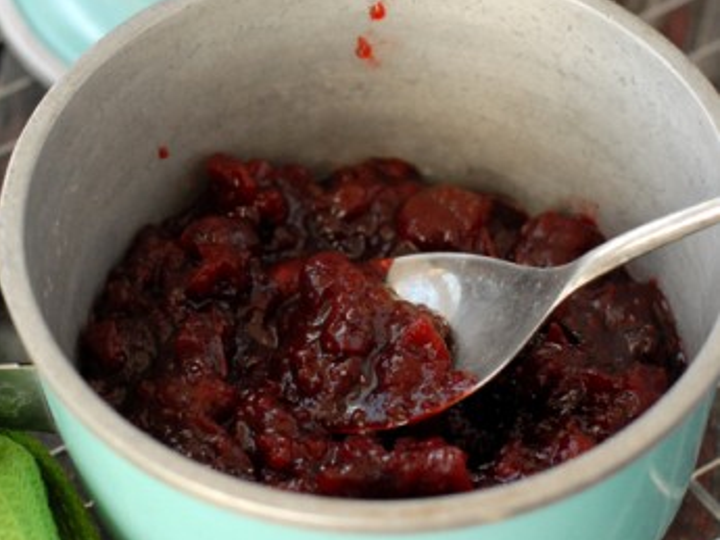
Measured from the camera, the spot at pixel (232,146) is 27 in away.
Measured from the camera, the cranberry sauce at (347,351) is 25 in away.
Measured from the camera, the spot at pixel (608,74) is 26 in away.
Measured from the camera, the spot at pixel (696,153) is 25 in away.
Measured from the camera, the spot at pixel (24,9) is 30 in away.
